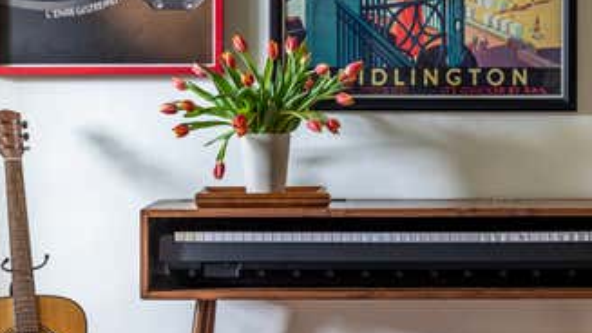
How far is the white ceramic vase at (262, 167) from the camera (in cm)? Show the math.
Endpoints: (264, 134), (264, 194)
True span ≈ 14.5 cm
Apparent span = 194 - 134 = 60 px
Focal length ≈ 1130 px
Depth = focal length * true span / apparent span = 1130 * 14.5 / 60 = 273.1 cm
